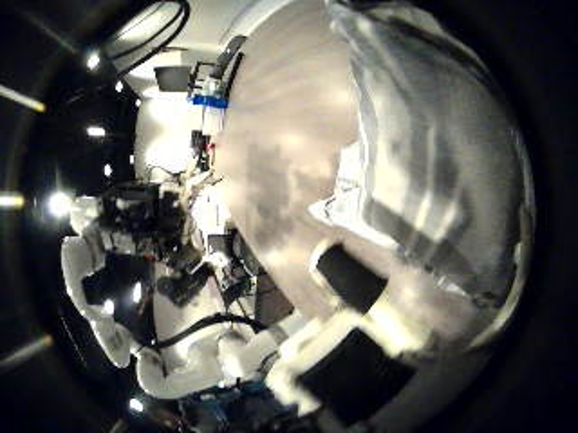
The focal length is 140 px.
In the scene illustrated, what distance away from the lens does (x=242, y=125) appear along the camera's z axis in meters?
0.461

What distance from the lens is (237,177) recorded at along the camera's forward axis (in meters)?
0.538

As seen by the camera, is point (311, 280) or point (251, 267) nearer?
point (311, 280)

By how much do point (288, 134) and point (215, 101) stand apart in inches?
26.57

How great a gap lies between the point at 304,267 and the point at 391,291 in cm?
17.6

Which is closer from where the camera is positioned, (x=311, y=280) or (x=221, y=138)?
(x=311, y=280)

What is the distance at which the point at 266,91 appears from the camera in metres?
0.316

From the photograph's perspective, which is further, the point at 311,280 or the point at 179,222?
the point at 311,280

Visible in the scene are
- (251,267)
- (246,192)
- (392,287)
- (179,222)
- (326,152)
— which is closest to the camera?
(392,287)

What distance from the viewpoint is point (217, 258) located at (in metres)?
0.202

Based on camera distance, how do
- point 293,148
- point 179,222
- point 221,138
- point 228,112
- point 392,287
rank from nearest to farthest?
point 392,287
point 179,222
point 293,148
point 228,112
point 221,138

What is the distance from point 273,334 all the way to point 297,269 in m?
0.237

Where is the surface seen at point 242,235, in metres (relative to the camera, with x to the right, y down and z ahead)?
(-0.173, 0.094, 0.558)

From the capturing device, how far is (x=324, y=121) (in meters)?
0.199

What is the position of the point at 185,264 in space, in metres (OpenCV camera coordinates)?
(-0.167, 0.086, 0.190)

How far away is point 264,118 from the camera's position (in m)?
0.338

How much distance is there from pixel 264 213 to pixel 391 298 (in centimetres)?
34.5

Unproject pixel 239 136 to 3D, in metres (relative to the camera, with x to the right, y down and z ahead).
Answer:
(-0.182, -0.314, 0.496)

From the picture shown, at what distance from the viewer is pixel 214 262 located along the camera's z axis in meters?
0.199

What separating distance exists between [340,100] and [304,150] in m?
0.111

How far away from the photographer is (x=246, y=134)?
44.0 cm

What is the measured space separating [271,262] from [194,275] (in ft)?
0.771

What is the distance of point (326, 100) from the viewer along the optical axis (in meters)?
0.186
